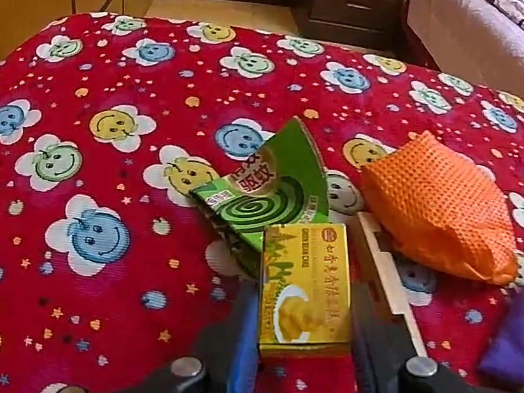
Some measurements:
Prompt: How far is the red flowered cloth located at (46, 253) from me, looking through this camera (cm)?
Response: Maybe 13.6 cm.

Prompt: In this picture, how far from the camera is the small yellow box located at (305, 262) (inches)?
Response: Roughly 4.6 in from the viewpoint.

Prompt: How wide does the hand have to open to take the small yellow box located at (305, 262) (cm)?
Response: 2.6 cm or so.

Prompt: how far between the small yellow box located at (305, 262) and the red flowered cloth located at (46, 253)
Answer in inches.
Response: They're about 4.3 in apart.

